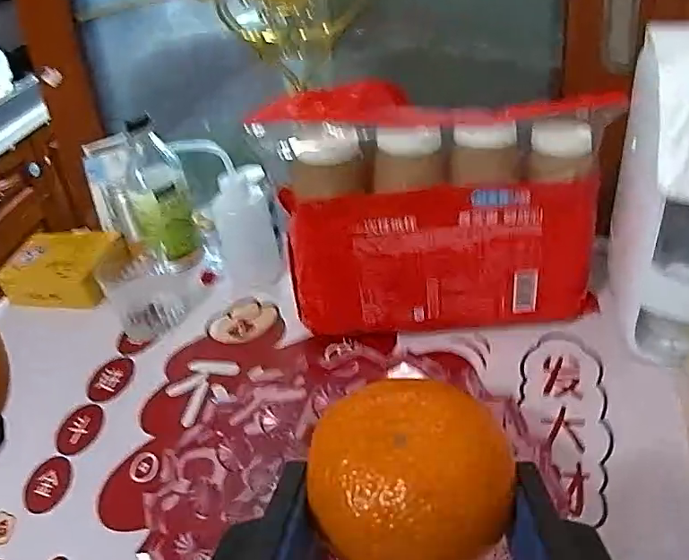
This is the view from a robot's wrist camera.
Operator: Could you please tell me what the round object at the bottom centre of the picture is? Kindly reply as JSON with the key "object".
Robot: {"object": "orange"}
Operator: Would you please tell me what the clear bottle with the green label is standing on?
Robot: The clear bottle with the green label is standing on the table.
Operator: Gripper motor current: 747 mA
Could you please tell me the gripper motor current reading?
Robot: The gripper motor current is 747 mA.
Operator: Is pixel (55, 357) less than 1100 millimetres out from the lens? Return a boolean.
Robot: true
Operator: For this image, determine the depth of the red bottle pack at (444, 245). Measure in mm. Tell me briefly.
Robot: The red bottle pack at (444, 245) appears at a camera distance of 464 millimetres.
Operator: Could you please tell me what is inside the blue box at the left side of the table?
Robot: The box there is yellow, not blue.
